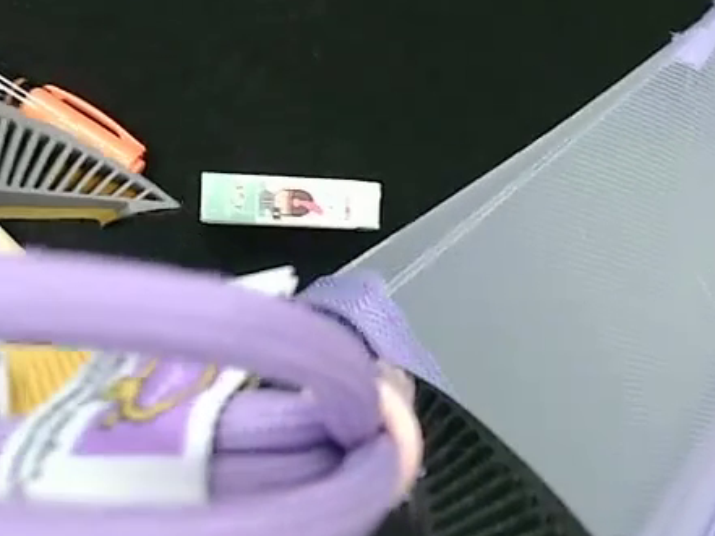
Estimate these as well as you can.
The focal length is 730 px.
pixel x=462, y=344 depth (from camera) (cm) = 19.1
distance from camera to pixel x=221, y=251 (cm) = 27.0
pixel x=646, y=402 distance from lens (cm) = 20.4
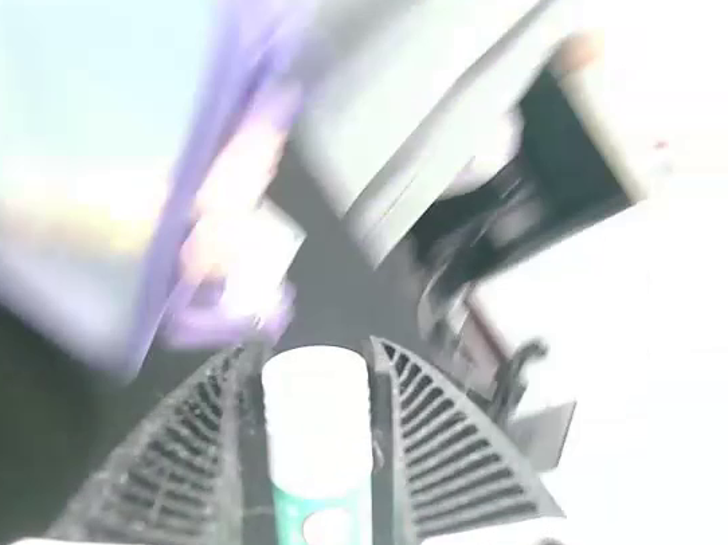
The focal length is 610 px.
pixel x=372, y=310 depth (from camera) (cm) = 48.6
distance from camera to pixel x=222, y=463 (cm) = 9.6
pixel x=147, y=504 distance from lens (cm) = 8.7
